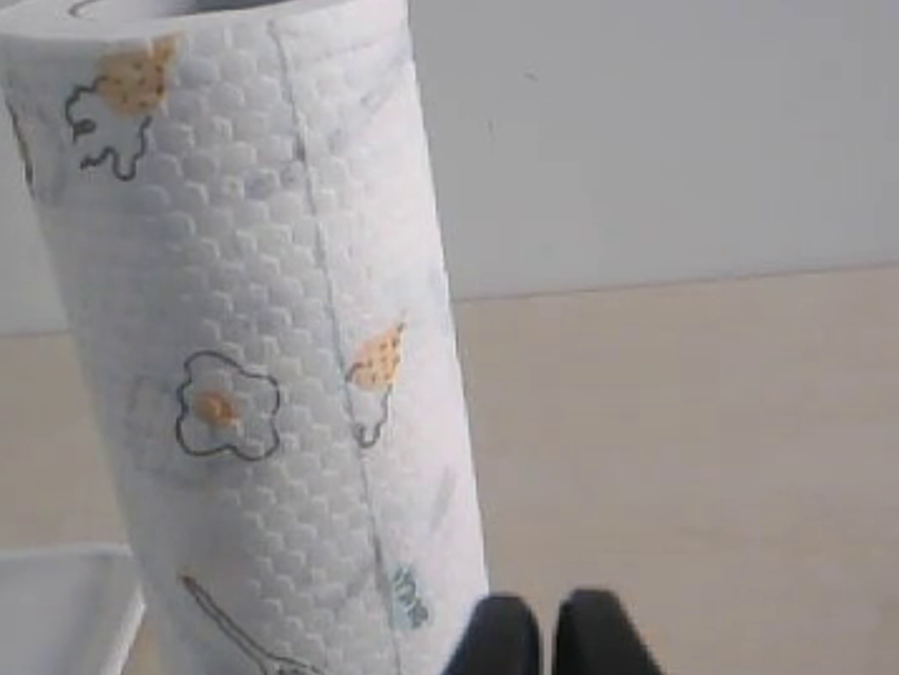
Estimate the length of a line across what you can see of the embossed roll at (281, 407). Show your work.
True size ≈ 7.5 cm
Edge pixels: (110, 453), (456, 362)
Size in the image = sqrt((456 - 110)^2 + (453 - 362)^2) = 358 px
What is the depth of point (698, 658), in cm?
42.5
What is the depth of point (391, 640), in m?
0.28
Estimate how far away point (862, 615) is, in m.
0.44
